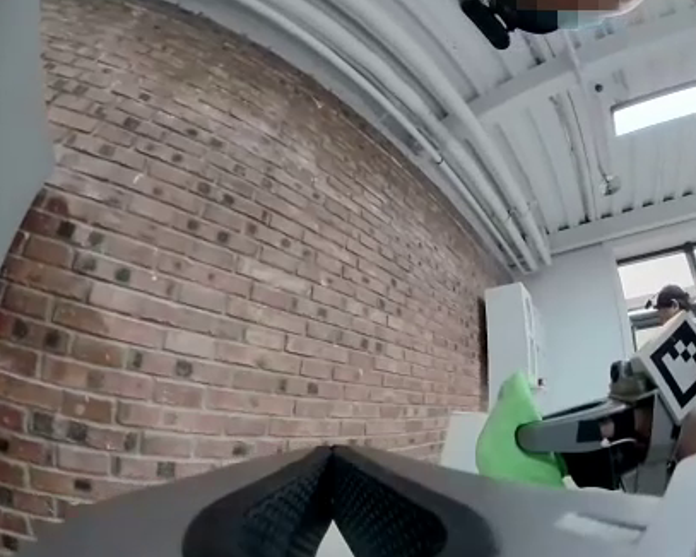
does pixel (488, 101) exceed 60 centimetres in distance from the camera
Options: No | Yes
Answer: Yes
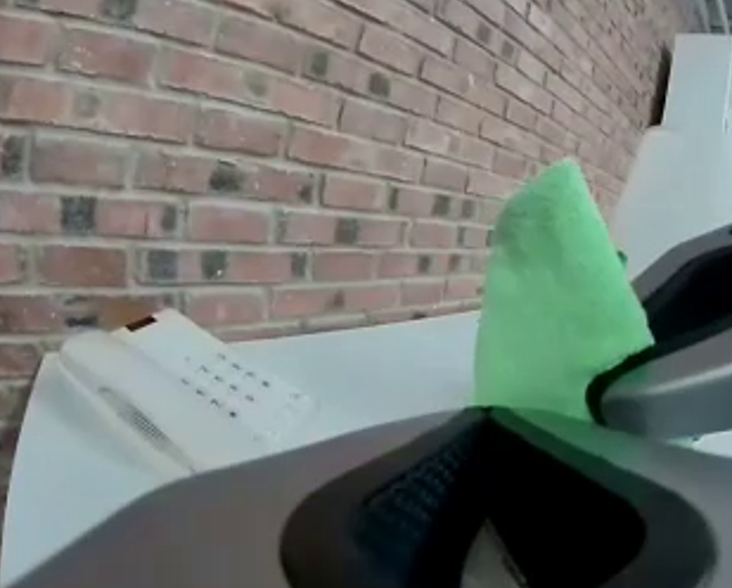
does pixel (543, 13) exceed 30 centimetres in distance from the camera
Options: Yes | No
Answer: Yes
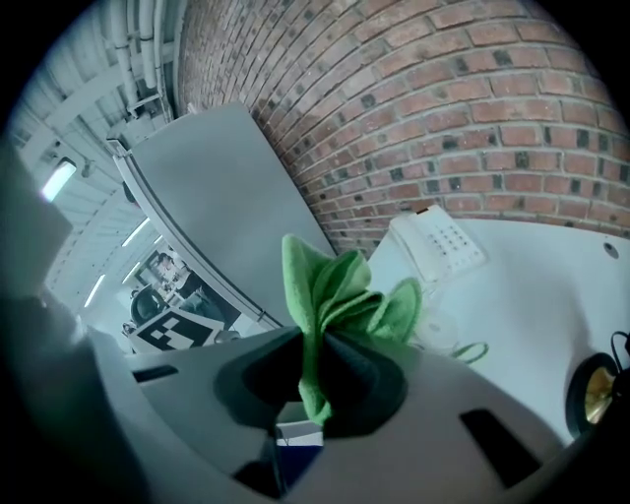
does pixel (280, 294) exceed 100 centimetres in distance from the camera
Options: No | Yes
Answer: No
